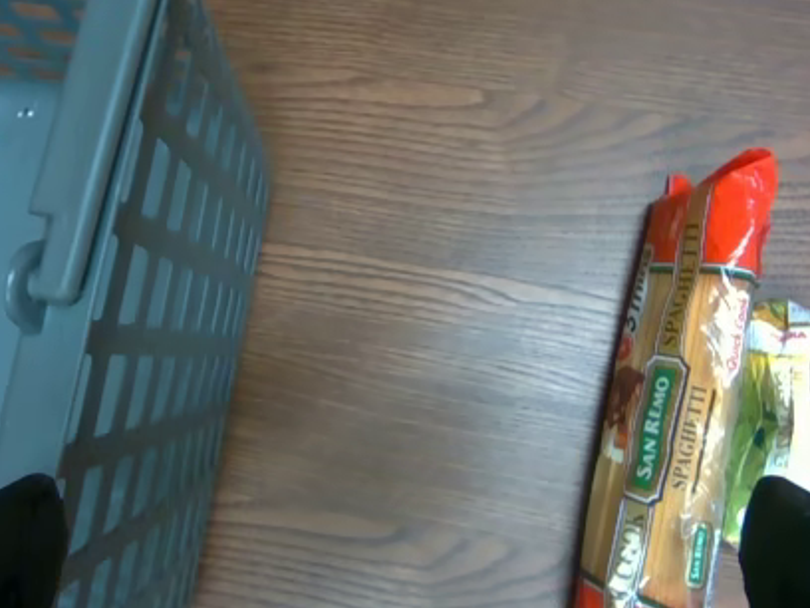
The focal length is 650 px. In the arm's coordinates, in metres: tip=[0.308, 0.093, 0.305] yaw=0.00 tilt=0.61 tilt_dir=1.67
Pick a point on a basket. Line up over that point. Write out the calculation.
Basket: at (12, 173)
Spot straight below the gripper: (422, 412)
Gap right in the image ≈ -0.274 m
Gap up in the image ≈ 0.155 m
Image right, in the arm's axes = (cos(yaw), sin(yaw)) = (cos(0.00), sin(0.00)) = (1.000, 0.000)
Image up, in the arm's axes = (-sin(yaw), cos(yaw)) = (0.000, 1.000)
Move = gap right × image right + gap up × image up = -0.274 × (1.000, 0.000) + 0.155 × (0.000, 1.000) = (-0.274, 0.155) m
Target = tip + move = (0.308, 0.093) + (-0.274, 0.155) = (0.034, 0.248) m
Distance to move = √((-0.274)² + 0.155²) = 0.315 m
Already lined up (within 0.02 m)? 0.315 ≥ 0.02, so no
